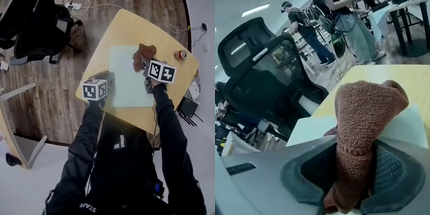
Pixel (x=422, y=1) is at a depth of 11.8 inches.
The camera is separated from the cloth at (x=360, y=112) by 2.9 inches.
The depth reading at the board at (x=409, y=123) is 3.6 inches.
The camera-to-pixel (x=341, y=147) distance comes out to 3.3 inches.
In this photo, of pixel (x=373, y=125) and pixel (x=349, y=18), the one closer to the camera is pixel (x=373, y=125).
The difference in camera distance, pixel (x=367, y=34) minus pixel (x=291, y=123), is 11.8 inches.
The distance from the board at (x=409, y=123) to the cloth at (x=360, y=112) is 2.8 inches.
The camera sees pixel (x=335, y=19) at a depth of 37.0 inches.
